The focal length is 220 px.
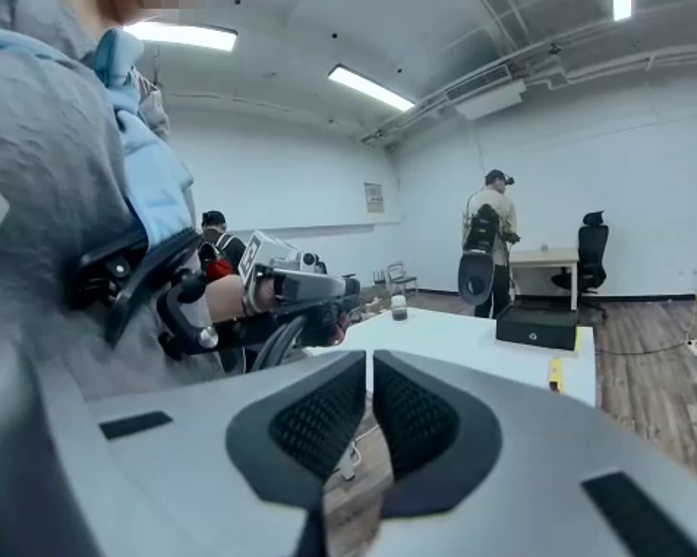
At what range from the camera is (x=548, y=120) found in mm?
1783

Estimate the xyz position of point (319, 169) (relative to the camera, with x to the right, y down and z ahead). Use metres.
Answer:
(-0.465, -1.663, 3.136)

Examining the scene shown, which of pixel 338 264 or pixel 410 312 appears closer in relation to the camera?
pixel 410 312

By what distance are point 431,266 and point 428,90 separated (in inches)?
116.76

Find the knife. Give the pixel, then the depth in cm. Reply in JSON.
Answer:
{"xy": [555, 373], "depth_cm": 40.1}

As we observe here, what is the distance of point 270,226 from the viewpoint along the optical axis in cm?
280.2

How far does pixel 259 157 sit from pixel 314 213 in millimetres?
1094

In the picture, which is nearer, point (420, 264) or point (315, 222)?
point (315, 222)

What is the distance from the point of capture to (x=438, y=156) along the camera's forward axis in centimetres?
324.4

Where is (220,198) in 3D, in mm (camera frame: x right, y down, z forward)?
(-1584, -921, 2408)

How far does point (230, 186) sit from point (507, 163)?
3803 mm

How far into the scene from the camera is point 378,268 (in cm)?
395.3

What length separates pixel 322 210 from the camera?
3235 millimetres

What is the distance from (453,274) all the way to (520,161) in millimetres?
2069

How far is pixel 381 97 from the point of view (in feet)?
6.531

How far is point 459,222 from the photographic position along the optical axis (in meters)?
3.258

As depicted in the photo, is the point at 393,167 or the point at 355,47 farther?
the point at 393,167

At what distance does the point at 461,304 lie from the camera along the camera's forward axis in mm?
3125
